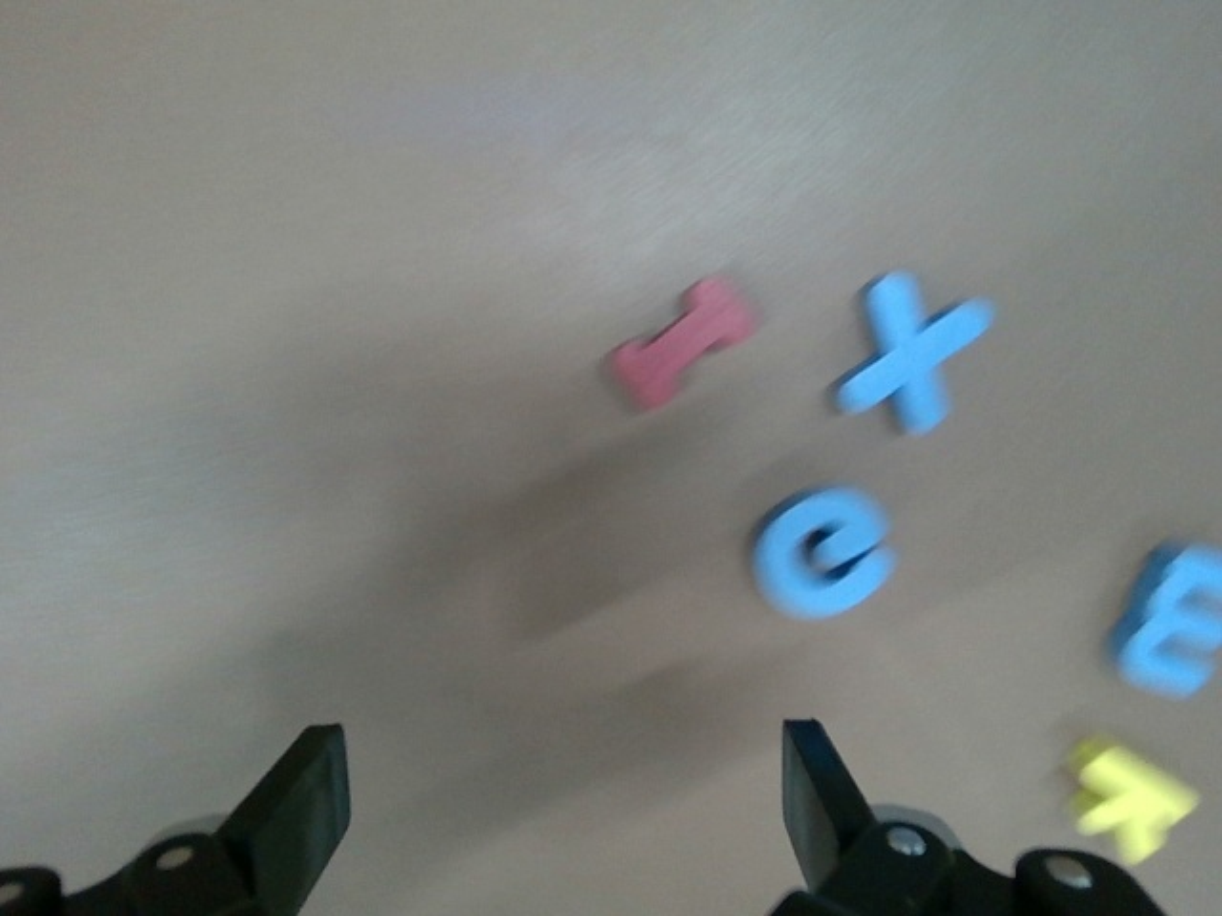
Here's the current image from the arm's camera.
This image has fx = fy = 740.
depth of the yellow letter	8.0 inches.
the yellow letter real width	1.3 inches.
